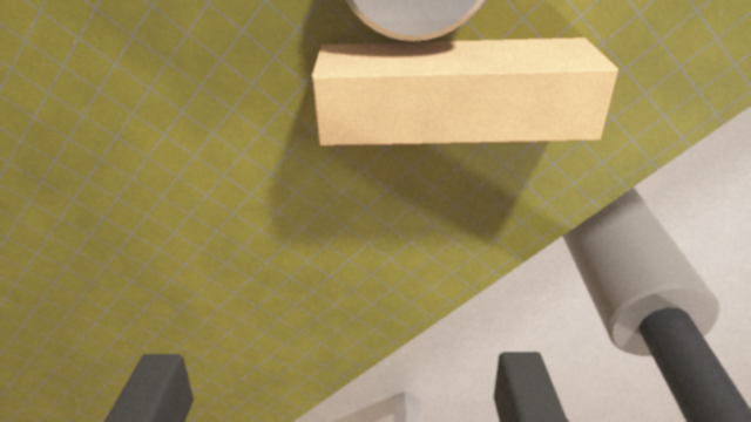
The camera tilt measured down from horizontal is 54 degrees.
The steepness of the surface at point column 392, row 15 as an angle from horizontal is 0 degrees.
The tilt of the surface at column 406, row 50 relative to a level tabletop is 90 degrees.
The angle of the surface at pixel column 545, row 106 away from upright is 90 degrees.
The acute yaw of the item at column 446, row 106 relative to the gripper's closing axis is 1 degree.
